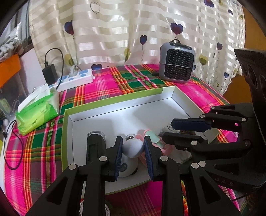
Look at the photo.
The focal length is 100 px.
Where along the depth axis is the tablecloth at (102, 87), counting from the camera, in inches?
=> 11.1 in
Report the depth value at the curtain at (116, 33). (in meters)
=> 0.301 m
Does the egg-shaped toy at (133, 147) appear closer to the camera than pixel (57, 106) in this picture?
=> yes
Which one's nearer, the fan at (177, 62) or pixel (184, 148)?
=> pixel (184, 148)
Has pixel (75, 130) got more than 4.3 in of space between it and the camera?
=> yes
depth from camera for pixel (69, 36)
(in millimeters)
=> 243 mm
